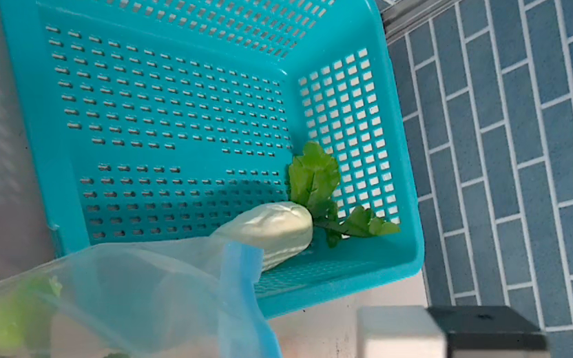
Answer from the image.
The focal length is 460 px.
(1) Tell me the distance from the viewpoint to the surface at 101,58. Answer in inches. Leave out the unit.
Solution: 14.9
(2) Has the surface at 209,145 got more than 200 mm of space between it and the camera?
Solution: yes
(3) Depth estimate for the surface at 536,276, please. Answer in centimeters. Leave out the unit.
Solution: 64.5
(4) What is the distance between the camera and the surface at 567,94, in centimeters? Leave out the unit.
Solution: 64.7
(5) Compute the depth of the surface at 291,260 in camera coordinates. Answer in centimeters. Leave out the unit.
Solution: 44.9
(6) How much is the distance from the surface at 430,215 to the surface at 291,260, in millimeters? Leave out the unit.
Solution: 388
